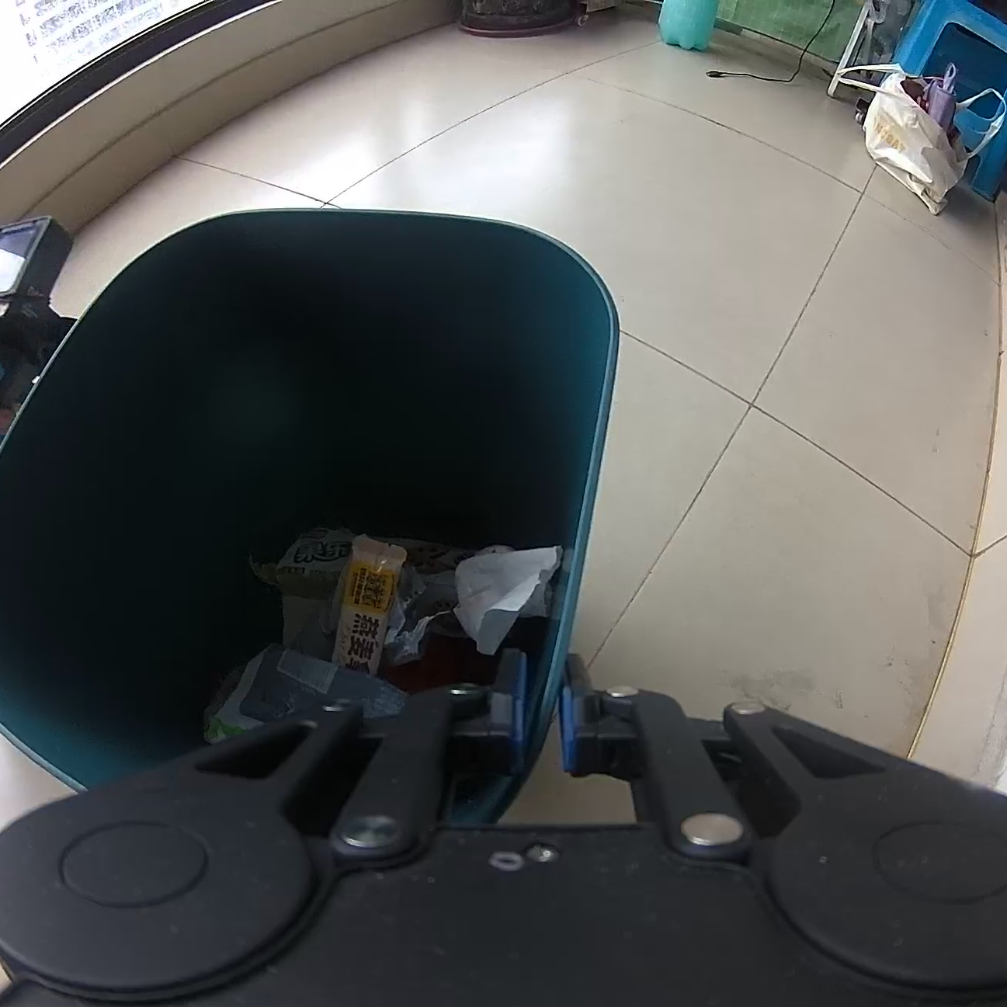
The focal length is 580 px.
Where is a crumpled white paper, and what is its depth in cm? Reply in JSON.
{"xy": [502, 590], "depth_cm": 26.0}
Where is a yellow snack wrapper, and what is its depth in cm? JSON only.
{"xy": [370, 605], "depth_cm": 29.6}
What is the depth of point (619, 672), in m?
0.42
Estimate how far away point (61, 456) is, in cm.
16.5
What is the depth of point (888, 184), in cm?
77.9
